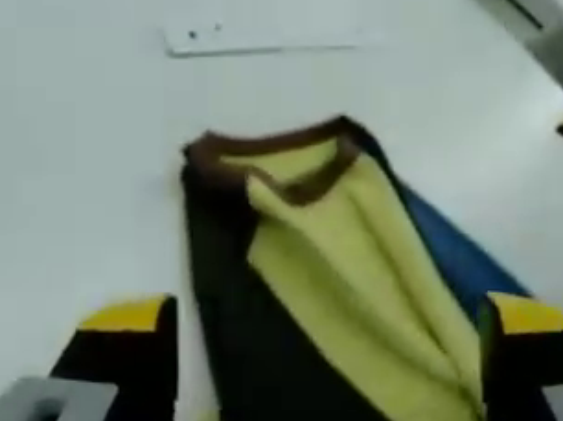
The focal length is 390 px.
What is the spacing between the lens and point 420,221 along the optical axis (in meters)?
0.302

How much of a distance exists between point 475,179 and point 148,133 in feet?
1.046

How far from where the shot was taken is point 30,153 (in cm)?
23.8

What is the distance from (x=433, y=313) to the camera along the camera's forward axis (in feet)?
0.839

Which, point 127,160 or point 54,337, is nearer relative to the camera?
point 54,337

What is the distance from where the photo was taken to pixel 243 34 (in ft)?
1.252

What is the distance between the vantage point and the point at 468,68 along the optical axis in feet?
1.673

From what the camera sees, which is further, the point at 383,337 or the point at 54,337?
the point at 383,337

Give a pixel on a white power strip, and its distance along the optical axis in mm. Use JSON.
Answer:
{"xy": [256, 39], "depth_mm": 382}

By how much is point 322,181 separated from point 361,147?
4.9cm

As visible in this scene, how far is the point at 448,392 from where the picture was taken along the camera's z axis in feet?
0.765

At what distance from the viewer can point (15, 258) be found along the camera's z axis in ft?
0.661

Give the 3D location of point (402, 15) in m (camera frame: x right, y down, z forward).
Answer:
(0.188, -0.303, 0.538)

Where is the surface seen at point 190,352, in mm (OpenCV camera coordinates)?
(-54, 83, 213)

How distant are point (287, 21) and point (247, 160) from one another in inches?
9.14

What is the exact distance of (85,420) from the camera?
0.207 feet

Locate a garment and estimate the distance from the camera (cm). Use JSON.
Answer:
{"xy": [339, 293], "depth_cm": 24.7}

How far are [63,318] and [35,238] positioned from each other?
0.055 meters

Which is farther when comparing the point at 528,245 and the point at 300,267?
the point at 528,245
